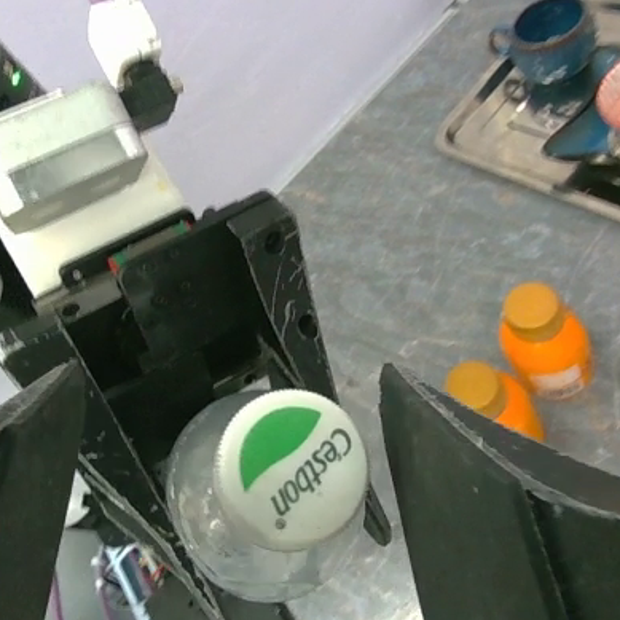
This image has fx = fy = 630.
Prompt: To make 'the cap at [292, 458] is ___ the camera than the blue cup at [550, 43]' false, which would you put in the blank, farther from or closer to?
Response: farther from

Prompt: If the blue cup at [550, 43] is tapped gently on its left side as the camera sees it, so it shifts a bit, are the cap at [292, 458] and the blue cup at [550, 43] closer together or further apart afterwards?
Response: further apart

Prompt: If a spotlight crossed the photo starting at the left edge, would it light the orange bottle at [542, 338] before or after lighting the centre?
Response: after

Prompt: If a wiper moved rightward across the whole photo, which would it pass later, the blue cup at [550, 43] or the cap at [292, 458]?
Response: the blue cup

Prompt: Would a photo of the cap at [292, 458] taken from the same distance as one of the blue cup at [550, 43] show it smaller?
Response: yes

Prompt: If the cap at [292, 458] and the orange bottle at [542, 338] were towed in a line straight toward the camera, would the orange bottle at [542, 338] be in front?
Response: no

